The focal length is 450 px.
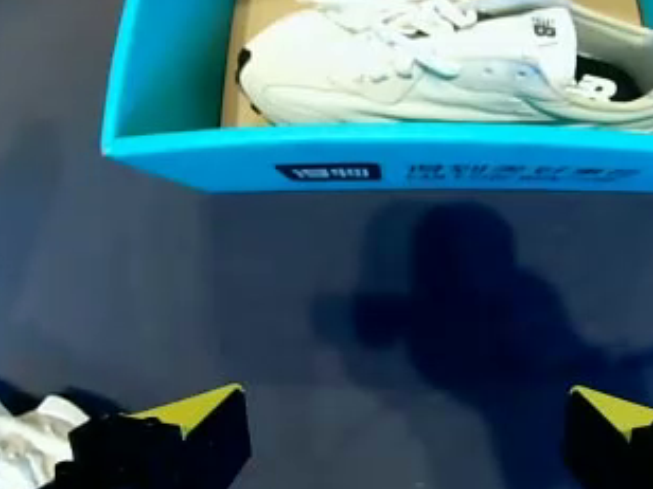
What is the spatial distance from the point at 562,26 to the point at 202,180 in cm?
23.2

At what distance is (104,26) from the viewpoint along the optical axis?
36.0 centimetres

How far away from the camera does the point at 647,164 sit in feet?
0.615

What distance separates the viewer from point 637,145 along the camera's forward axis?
16.1 cm

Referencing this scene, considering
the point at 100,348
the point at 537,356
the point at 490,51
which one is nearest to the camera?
the point at 490,51

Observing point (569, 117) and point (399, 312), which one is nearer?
point (569, 117)

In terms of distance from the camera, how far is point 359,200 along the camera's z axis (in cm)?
31.9

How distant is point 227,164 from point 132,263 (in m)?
0.172

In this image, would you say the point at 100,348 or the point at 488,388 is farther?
the point at 100,348

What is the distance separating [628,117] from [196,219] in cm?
30.7

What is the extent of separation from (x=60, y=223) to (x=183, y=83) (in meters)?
0.199

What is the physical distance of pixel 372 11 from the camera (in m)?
0.227

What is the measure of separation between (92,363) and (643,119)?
457mm

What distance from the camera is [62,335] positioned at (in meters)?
0.358

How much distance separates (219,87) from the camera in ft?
1.066

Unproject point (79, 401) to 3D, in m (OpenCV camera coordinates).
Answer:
(-0.237, 0.144, 0.355)

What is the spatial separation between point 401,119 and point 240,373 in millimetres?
219

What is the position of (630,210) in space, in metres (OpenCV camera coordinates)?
(0.233, -0.026, 0.287)

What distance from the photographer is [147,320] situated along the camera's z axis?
34.3cm

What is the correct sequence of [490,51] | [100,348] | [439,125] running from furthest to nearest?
1. [100,348]
2. [490,51]
3. [439,125]

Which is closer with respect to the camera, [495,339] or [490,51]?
[490,51]

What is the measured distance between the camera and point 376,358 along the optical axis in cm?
31.5

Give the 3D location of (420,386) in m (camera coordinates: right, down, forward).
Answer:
(0.066, 0.104, 0.310)
